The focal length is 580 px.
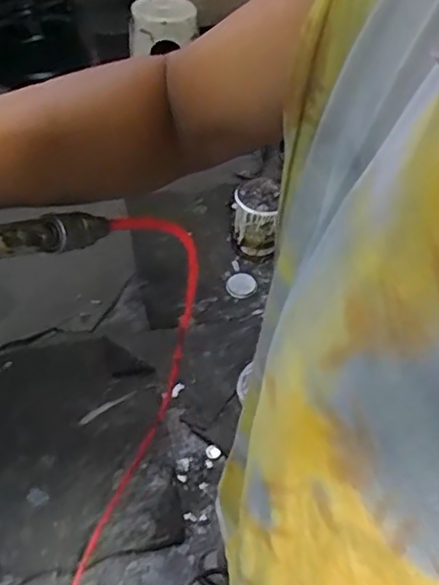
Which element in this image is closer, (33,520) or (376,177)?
(376,177)

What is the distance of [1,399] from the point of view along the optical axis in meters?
1.541

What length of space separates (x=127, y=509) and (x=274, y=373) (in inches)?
48.87

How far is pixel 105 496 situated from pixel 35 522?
6.43 inches

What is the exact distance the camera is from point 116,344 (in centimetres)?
169.3

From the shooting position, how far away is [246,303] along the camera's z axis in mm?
1839

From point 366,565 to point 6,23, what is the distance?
2782 millimetres

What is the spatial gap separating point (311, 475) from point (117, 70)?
0.258m

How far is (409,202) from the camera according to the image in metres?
0.191

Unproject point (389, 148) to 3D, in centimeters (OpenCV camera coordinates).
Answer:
(6.1, -5.1, 20.6)

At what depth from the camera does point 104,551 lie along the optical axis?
134.5 cm

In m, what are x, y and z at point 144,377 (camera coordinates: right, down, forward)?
(-0.213, 0.242, 1.668)

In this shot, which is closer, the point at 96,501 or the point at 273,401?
the point at 273,401

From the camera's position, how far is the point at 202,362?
165.9 centimetres

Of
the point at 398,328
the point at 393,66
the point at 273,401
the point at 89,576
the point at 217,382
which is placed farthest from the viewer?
the point at 217,382

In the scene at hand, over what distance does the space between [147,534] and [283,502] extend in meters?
1.197

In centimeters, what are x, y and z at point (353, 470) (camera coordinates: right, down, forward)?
(5.2, 6.8, 22.4)

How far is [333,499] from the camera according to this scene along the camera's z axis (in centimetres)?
24.2

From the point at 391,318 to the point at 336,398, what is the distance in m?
0.046

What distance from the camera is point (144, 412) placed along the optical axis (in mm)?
1583

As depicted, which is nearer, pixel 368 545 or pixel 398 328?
pixel 398 328

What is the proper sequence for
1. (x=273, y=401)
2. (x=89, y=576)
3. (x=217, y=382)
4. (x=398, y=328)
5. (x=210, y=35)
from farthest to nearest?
(x=217, y=382) → (x=89, y=576) → (x=210, y=35) → (x=273, y=401) → (x=398, y=328)

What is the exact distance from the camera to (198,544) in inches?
52.85
